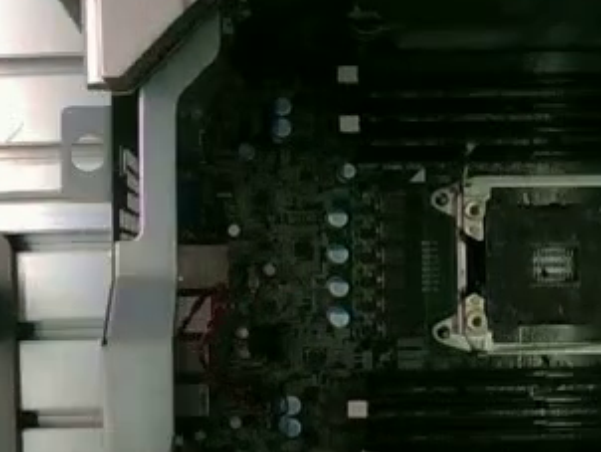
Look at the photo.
the surface at [442, 56] camera range = 34.3 centimetres
the surface at [178, 66] range from camera = 20.0 centimetres
d(the surface at [178, 66], the surface at [18, 289]) = 18.6 centimetres
the surface at [313, 114]–the surface at [532, 405] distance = 15.3 centimetres
est. distance the surface at [474, 329] to the surface at [211, 235] = 11.7 centimetres
